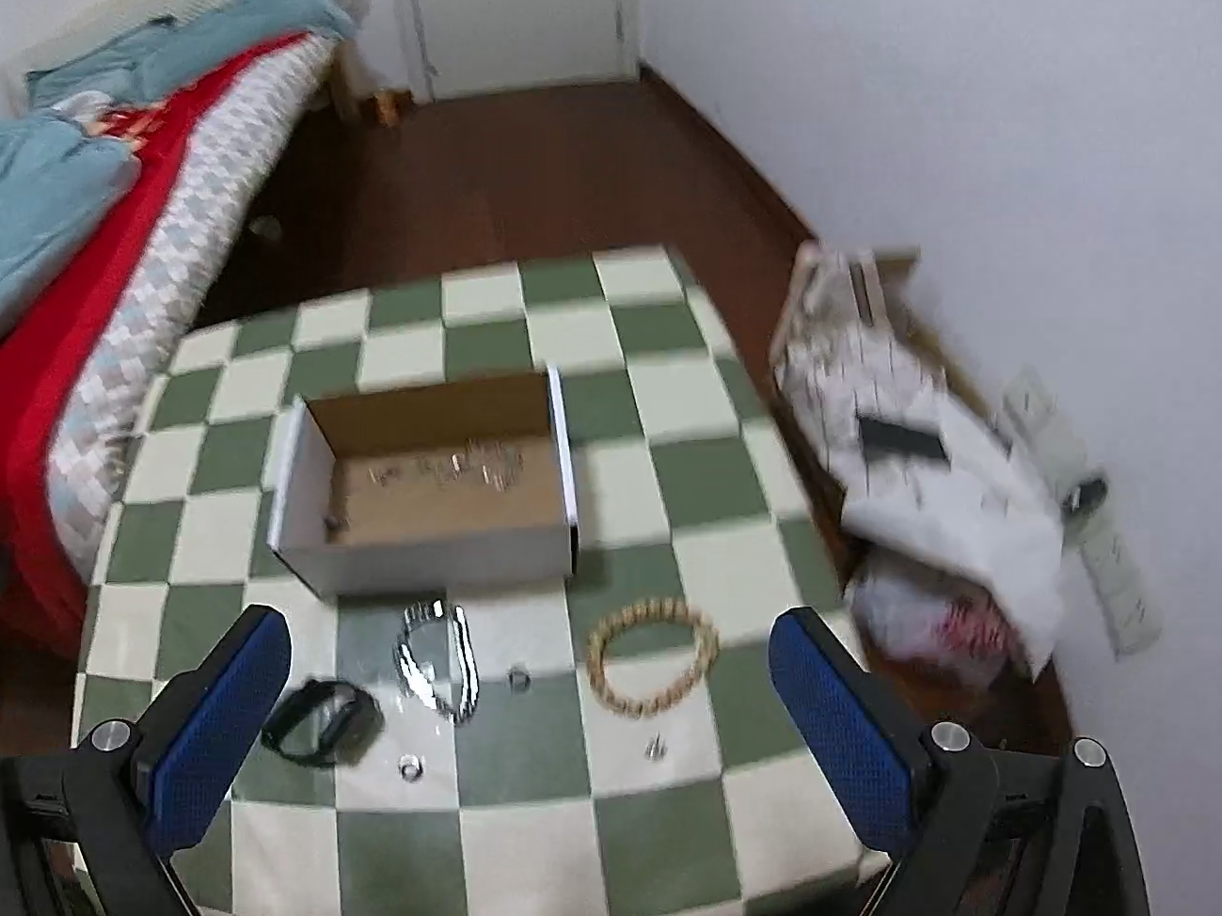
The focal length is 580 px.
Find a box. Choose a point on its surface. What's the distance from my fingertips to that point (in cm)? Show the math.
Where the fingertips would meet: pixel (534, 605), depth ≈ 12.9 cm
Box: pixel (378, 509), depth ≈ 41.0 cm
Ahead = object depth − fingertip depth = 41.0 − 12.9 = 28.1 cm
Right of the fingertips ≈ -11.0 cm
Down from the fingertips ≈ 1.0 cm
Straight-line distance = √(ahead² + right² + down²) = √(28.1² + (-11.0)² + 1.0²) = 30.2 cm
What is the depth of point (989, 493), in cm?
59.1
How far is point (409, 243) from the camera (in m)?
1.40
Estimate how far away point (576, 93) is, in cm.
200.8
